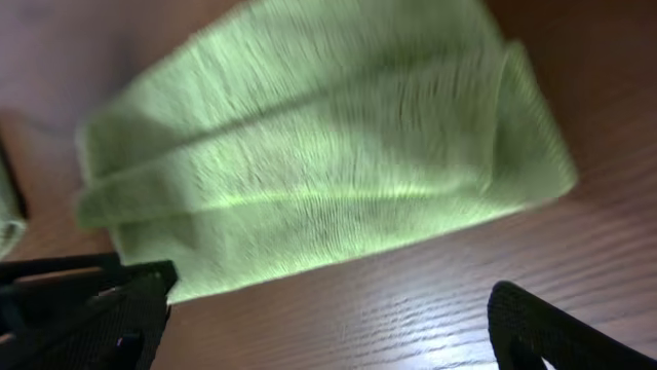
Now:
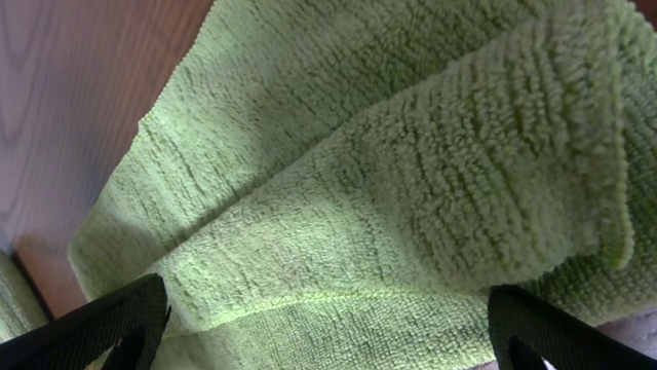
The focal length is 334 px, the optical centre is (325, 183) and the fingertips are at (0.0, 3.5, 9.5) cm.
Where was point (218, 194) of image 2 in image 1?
[245, 110]
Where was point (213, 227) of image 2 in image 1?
[242, 131]
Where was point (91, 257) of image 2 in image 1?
[102, 138]
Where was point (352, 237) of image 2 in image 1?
[342, 154]
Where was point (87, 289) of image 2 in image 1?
[89, 164]
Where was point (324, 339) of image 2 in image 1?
[297, 225]
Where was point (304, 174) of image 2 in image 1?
[325, 107]
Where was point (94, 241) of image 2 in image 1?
[112, 125]
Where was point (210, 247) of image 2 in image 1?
[235, 145]
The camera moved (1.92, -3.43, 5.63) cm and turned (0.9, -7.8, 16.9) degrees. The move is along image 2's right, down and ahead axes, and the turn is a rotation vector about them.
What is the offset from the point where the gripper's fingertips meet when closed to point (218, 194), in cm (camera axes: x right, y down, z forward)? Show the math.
In image 1: (245, 110)
Lens distortion: small
Corrected for the turn = (245, 110) rotated by (-0.9, 7.8, -16.9) degrees = (275, 136)
Parallax in y = 136 − 194 = -58 px
Pixels from centre = 136 − 183 = -47 px
Depth = (focal length × move down − pixels from centre × move ahead) ÷ parallax = (334 × (-3.43) − (-47) × 5.63) ÷ (-58) = (-1145.62 − (-264.61)) ÷ (-58) = -881.01 ÷ (-58) = 15.2 cm
Right of the camera = (x − centre x) × depth ÷ focal length = (218 − 325) × 15.2 ÷ 334 = -4.9 cm
Down from the camera = (y − centre y) × depth ÷ focal length = (194 − 183) × 15.2 ÷ 334 = 0.5 cm
From the fingertips = (right, down, depth) − fingertips = (-4.9, 0.5, 15.2) − (0.0, 3.5, 9.5) = (-4.9, -3.0, 5.7) cm
Between the fingers? no
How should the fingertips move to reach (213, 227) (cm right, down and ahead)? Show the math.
In image 1: (242, 131)
Lens distortion: small
Corrected for the turn = (242, 131) rotated by (-0.9, 7.8, -16.9) degrees = (278, 157)
Parallax in y = 157 − 227 = -70 px
Pixels from centre = 157 − 183 = -26 px
Depth = (focal length × move down − pixels from centre × move ahead) ÷ parallax = (334 × (-3.43) − (-26) × 5.63) ÷ (-70) = (-1145.62 − (-146.38)) ÷ (-70) = -999.24 ÷ (-70) = 14.3 cm
Right of the camera = (x − centre x) × depth ÷ focal length = (213 − 325) × 14.3 ÷ 334 = -4.8 cm
Down from the camera = (y − centre y) × depth ÷ focal length = (227 − 183) × 14.3 ÷ 334 = 1.9 cm
From the fingertips = (right, down, depth) − fingertips = (-4.8, 1.9, 14.3) − (0.0, 3.5, 9.5) = (-4.8, -1.6, 4.8) cm
Between the fingers? no
